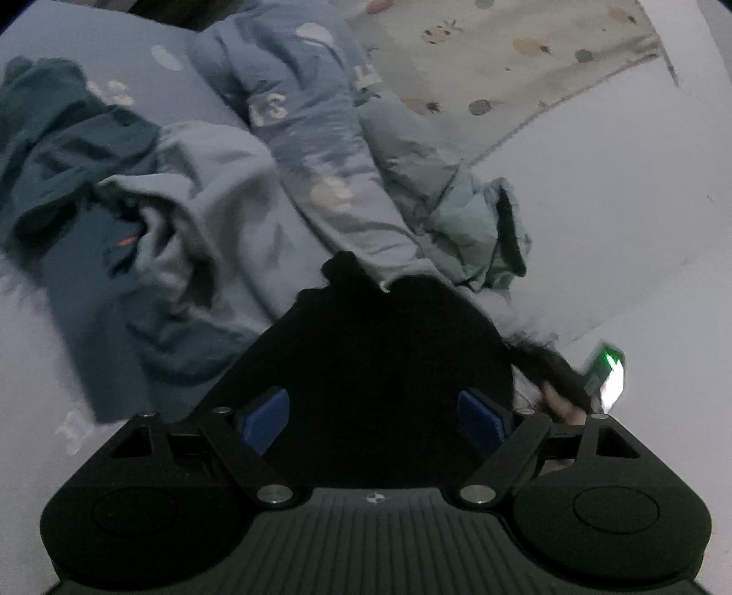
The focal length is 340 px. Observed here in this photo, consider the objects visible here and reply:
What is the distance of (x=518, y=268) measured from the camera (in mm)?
800

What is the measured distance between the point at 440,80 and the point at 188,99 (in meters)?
0.920

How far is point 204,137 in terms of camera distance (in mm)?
308

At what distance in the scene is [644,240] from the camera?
1.204m

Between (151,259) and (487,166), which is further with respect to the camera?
(487,166)

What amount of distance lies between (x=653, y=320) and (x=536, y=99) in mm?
1087

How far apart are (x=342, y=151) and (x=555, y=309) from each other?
47.04 inches

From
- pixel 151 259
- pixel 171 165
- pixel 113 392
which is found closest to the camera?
pixel 113 392

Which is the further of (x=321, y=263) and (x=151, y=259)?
(x=321, y=263)

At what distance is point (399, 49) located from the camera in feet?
3.139

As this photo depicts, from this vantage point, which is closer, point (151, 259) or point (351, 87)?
point (151, 259)

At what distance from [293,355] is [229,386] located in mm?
74

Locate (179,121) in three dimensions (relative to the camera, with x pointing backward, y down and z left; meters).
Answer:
(-0.400, -0.290, 0.305)

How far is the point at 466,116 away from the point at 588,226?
681 millimetres

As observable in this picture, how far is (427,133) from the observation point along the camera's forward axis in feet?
2.340

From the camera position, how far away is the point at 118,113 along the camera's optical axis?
26.3cm

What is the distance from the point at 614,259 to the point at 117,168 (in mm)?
1673

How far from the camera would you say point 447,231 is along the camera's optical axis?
776 millimetres

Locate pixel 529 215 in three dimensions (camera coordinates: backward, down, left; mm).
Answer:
(-1218, -372, -596)

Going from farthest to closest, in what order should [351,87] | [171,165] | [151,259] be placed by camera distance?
[351,87], [171,165], [151,259]

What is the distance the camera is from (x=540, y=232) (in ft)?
4.079

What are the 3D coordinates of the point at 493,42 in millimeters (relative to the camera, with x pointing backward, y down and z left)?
(-931, -998, -431)

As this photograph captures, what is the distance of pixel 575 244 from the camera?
125.4 centimetres
